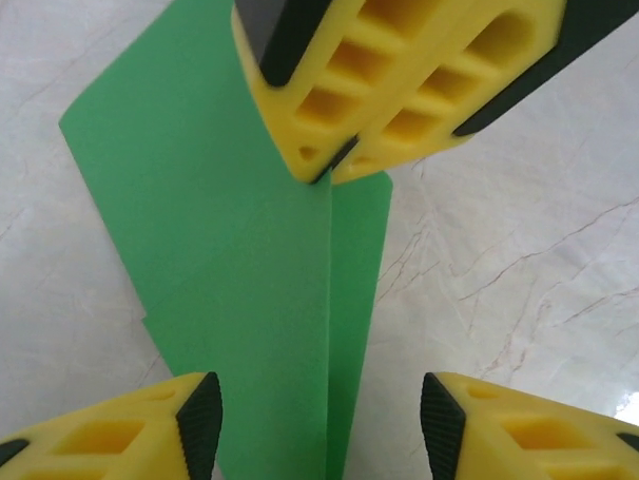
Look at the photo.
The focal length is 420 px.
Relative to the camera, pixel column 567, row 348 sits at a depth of 13.1 centimetres.
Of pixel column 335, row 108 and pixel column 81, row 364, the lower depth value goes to pixel column 335, row 108.
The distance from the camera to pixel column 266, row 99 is 7.2 centimetres.
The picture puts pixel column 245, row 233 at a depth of 13.6 centimetres.
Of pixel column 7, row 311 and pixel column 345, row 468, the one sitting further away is pixel column 7, row 311.
